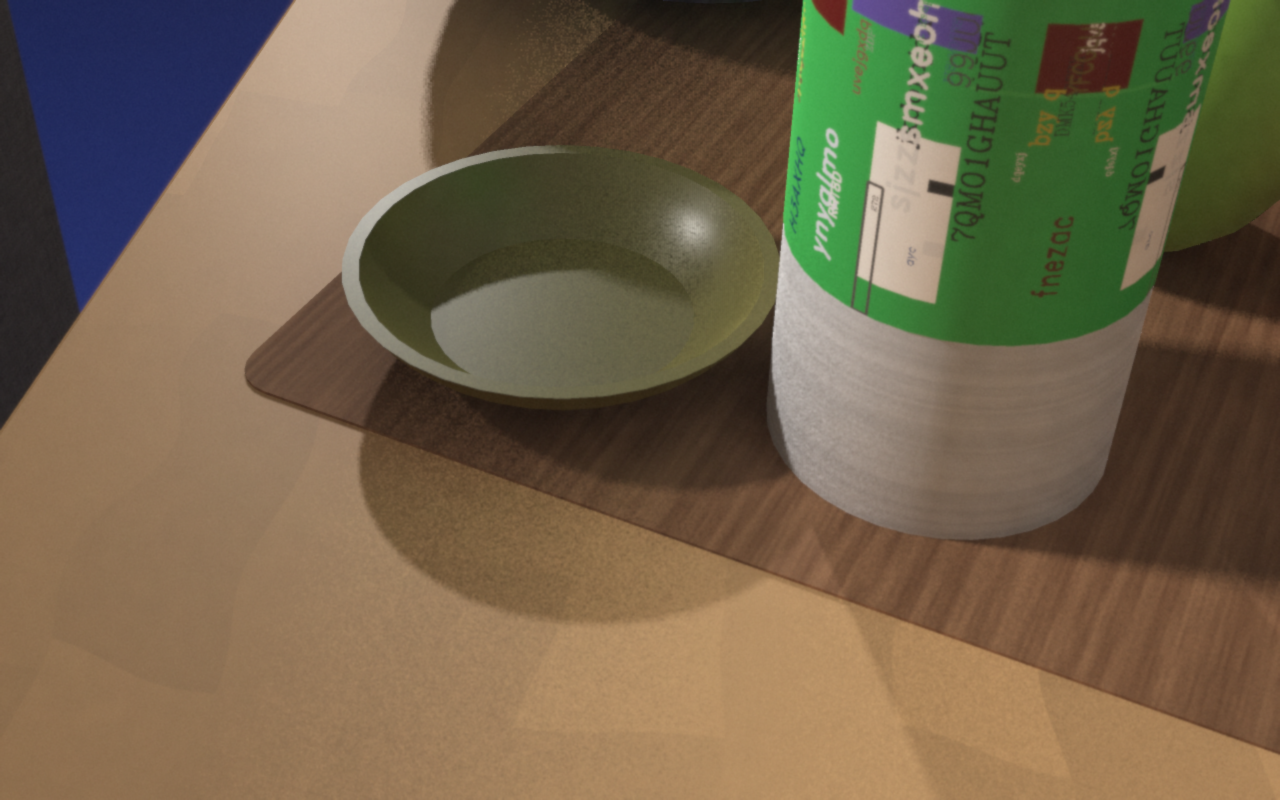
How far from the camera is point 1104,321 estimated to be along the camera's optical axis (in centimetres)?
25.4

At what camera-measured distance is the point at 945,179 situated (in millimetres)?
235

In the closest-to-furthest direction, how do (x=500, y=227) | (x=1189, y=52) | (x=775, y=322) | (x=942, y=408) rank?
(x=1189, y=52) → (x=942, y=408) → (x=775, y=322) → (x=500, y=227)

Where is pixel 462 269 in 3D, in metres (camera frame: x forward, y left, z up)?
(0.325, 0.034, 0.025)

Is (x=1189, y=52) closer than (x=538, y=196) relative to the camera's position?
Yes

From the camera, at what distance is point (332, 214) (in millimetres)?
347

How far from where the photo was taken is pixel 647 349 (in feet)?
1.008

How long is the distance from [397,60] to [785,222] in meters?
0.158

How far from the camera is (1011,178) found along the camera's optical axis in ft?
0.764

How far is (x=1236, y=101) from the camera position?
298mm

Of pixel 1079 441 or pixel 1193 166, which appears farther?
pixel 1193 166

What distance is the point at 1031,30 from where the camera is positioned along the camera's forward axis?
21.9 cm

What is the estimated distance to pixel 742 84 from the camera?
39.1 cm

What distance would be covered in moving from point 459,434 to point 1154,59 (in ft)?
0.431

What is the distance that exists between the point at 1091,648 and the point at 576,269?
0.402 feet

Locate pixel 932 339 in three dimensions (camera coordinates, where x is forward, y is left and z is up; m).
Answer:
(0.253, -0.044, 0.009)

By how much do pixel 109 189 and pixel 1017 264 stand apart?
1969 millimetres
